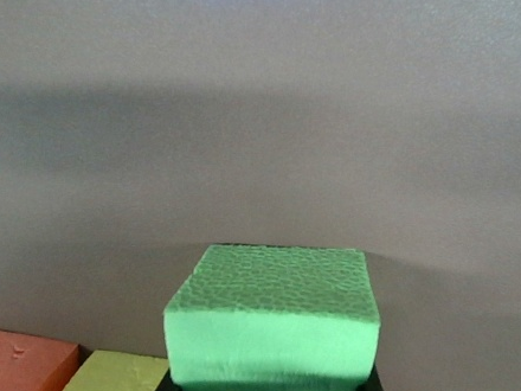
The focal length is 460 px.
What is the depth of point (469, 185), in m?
0.17
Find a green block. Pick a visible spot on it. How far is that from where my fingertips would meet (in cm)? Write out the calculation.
Where the fingertips would meet: at (274, 367), depth ≈ 16.4 cm
Green block: at (271, 326), depth ≈ 12.0 cm
Ahead = object depth − fingertip depth = 12.0 − 16.4 = -4.4 cm
Right of the fingertips ≈ 0.2 cm
Down from the fingertips ≈ -2.7 cm
Distance = √(ahead² + right² + down²) = √((-4.4)² + 0.2² + (-2.7)²) = 5.2 cm
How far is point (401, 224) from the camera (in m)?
0.17
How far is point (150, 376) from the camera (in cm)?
19.5
